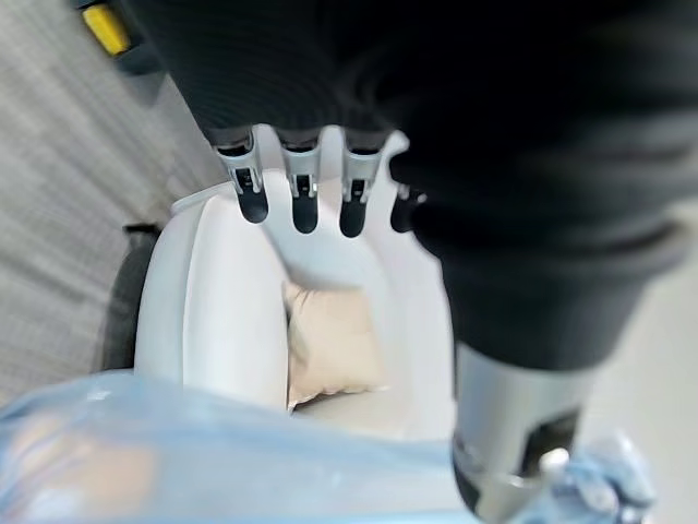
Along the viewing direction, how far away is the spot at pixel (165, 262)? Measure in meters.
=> 0.765 meters
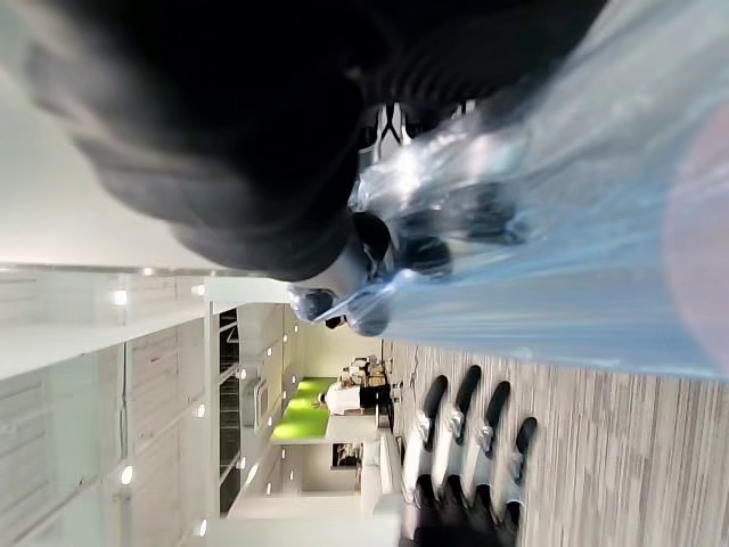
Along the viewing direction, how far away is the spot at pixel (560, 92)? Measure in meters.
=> 0.108 meters
